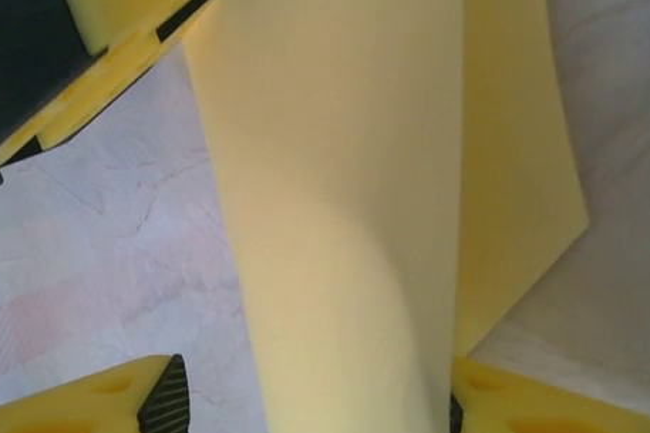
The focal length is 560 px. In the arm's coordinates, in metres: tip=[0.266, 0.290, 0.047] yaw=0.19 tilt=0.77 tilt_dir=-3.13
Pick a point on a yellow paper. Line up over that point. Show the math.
Yellow paper: at (521, 198)
Spot straight below the gripper: (412, 298)
Error right in the image ≈ 0.018 m
Error up in the image ≈ 0.027 m
Image right, in the arm's axes = (cos(yaw), sin(yaw)) = (cos(0.19), sin(0.19)) = (0.982, 0.189)
Image up, in the arm's axes = (-sin(yaw), cos(yaw)) = (-0.189, 0.982)
Move = error right × image right + error up × image up = 0.018 × (0.982, 0.189) + 0.027 × (-0.189, 0.982) = (0.013, 0.030) m
New position = tip + move = (0.266, 0.290) + (0.013, 0.030) = (0.279, 0.320) m
Length of the move = √(0.013² + 0.030²) = 0.033 m
Lined up before the move (within 0.02 m)? 0.033 ≥ 0.02, so no
